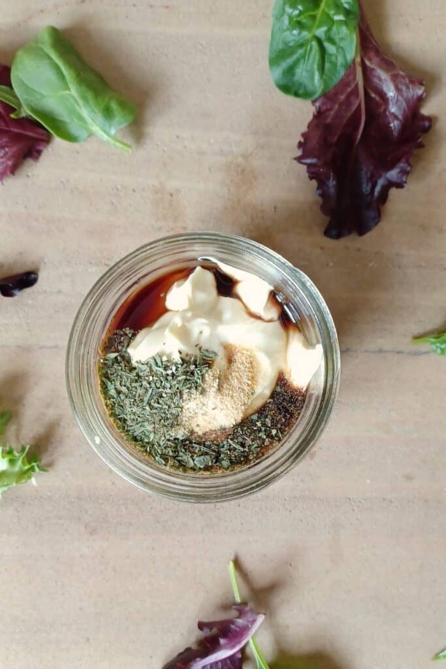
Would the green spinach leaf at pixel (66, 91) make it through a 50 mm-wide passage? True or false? true
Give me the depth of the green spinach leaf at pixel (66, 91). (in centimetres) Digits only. 32
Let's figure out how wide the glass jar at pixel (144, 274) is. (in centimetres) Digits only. 9
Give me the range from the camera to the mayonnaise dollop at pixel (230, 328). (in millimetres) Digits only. 315
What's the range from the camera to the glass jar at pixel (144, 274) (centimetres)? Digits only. 33
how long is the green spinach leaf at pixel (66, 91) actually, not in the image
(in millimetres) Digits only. 49
